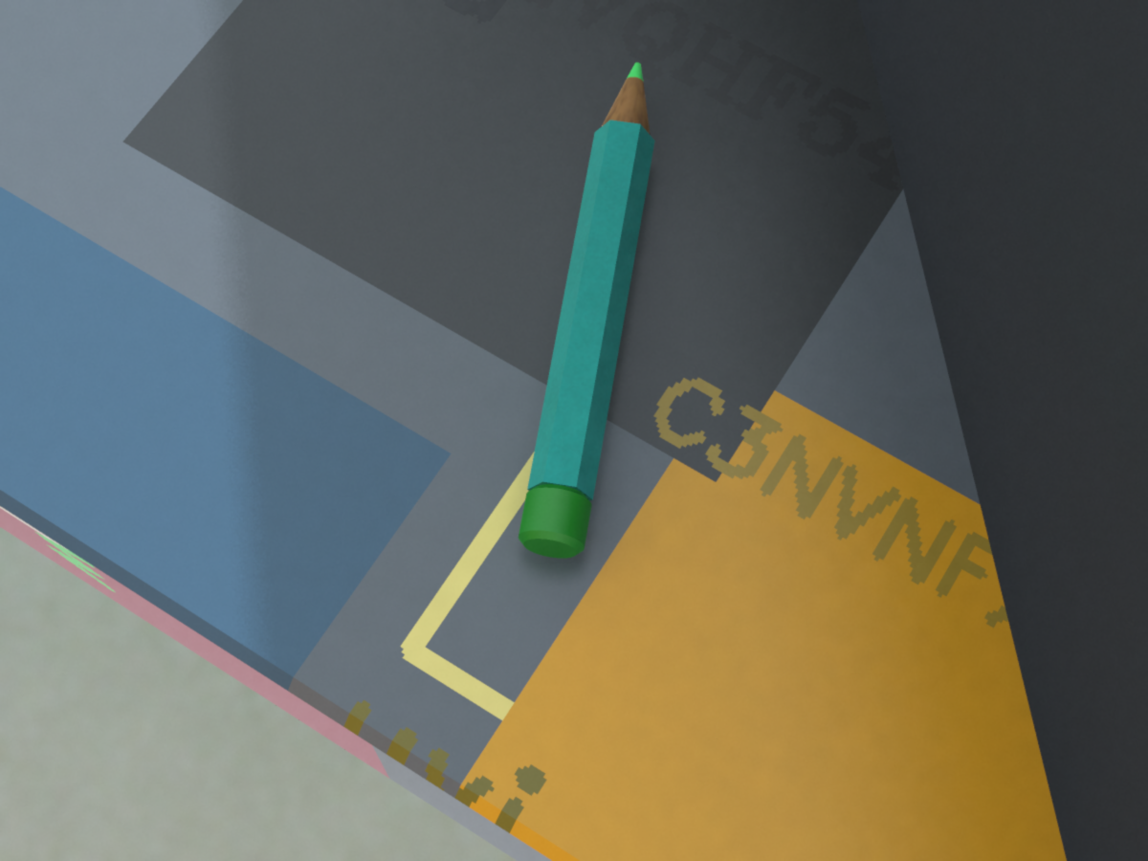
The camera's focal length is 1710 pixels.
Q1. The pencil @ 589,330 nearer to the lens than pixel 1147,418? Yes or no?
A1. no

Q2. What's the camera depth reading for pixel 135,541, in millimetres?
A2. around 273 millimeters

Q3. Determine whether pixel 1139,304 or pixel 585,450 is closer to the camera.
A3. pixel 1139,304

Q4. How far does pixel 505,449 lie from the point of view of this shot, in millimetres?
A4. around 279 millimeters

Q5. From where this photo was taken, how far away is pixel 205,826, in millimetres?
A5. around 886 millimeters

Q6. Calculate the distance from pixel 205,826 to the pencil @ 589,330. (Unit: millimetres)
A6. around 676 millimeters

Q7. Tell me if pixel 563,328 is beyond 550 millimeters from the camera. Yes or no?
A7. no

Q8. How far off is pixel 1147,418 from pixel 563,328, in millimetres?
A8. around 106 millimeters

